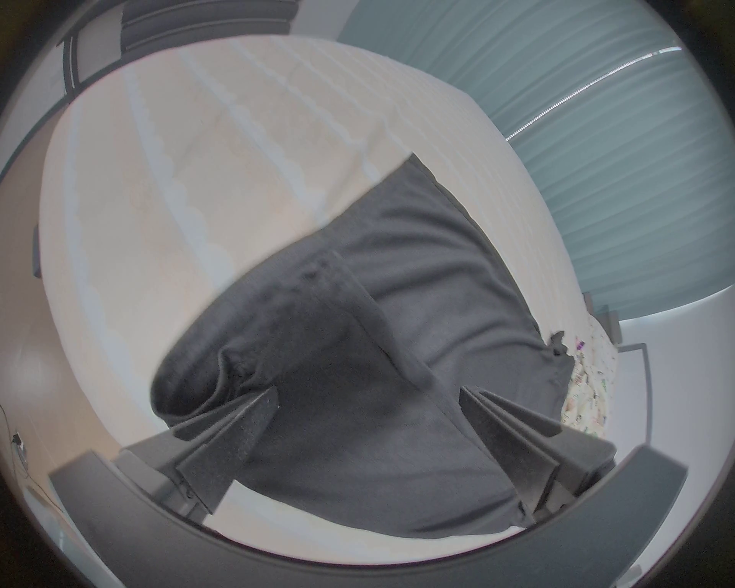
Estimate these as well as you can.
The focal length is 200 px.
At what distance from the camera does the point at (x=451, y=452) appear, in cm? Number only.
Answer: 13.2
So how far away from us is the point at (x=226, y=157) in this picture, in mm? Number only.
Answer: 106
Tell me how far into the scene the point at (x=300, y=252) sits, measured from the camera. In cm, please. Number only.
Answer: 11.9
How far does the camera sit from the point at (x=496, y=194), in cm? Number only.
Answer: 32.8
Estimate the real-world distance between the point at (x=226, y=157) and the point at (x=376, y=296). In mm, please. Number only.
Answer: 149
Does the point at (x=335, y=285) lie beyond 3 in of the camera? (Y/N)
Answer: Y.
